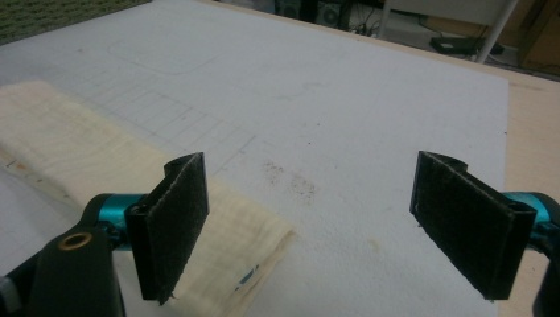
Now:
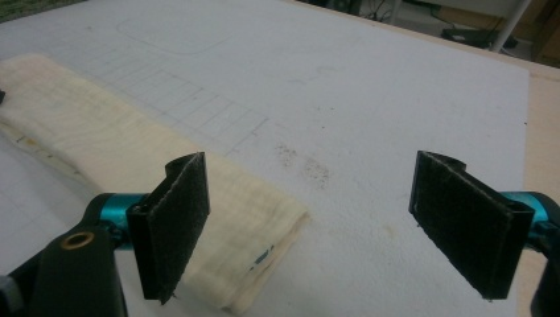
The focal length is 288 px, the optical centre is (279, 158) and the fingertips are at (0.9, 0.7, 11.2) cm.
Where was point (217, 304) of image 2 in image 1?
out of view
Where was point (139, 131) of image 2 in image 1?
[128, 153]
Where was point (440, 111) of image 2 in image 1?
[423, 123]
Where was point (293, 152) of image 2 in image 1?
[280, 169]
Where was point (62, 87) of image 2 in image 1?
[55, 111]
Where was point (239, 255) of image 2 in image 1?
[225, 276]
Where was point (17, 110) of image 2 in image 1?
[10, 133]
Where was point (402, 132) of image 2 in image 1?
[386, 145]
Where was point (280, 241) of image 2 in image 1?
[266, 259]
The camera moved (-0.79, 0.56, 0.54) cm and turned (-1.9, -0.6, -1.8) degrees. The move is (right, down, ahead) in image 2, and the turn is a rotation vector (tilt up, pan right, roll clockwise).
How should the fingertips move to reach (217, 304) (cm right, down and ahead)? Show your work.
In image 1: out of view, so can't triangulate
Depth by eye: about 13.6 cm
Right of the camera = (x - centre x) * depth / focal length = (217 - 279) * 13.6 / 288 = -2.9 cm
Down from the camera = (y - centre y) * depth / focal length = (304 - 158) * 13.6 / 288 = 6.9 cm
From the fingertips = (right, down, depth) - fingertips = (-2.9, 6.9, 13.6) - (0.9, 0.7, 11.2) = (-3.8, 6.2, 2.4) cm
Is that point where the fingertips would close? no
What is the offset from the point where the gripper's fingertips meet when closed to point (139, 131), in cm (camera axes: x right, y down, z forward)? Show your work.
In image 1: (128, 153)
Lens distortion: small
Without the rotation = (128, 153) rotated by (1.9, 0.6, 1.8) degrees = (132, 139)
Parallax in y = 139 - 131 = 8 px, too small to triangulate
Depth by eye: about 21.9 cm
Right of the camera = (x - centre x) * depth / focal length = (139 - 279) * 21.9 / 288 = -10.6 cm
Down from the camera = (y - centre y) * depth / focal length = (131 - 158) * 21.9 / 288 = -2.1 cm
From the fingertips = (right, down, depth) - fingertips = (-10.6, -2.1, 21.9) - (0.9, 0.7, 11.2) = (-11.5, -2.8, 10.7) cm
Is that point where the fingertips would close? no
